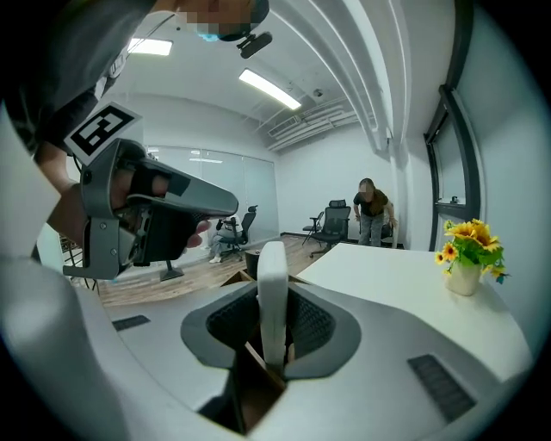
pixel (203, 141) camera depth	246.0 centimeters
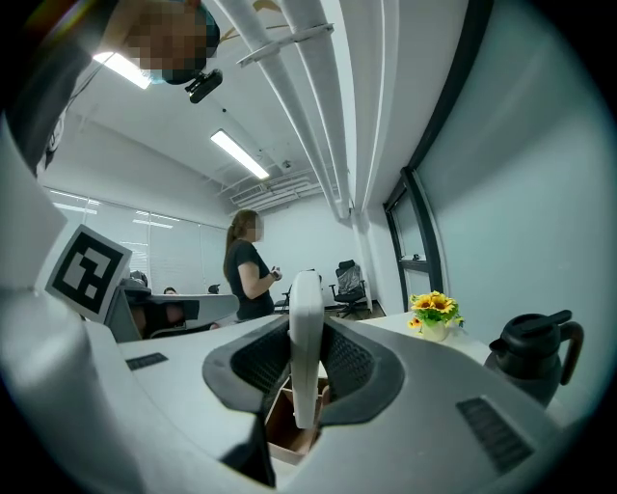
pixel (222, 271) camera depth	314.8 centimeters
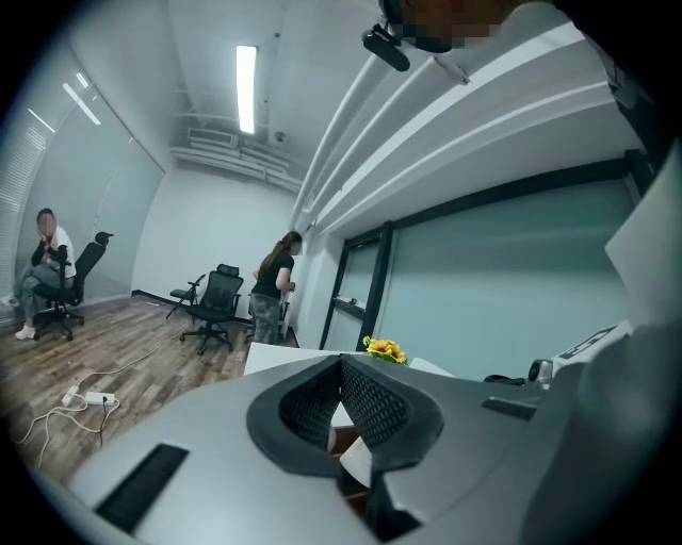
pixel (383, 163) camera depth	100.0 centimeters
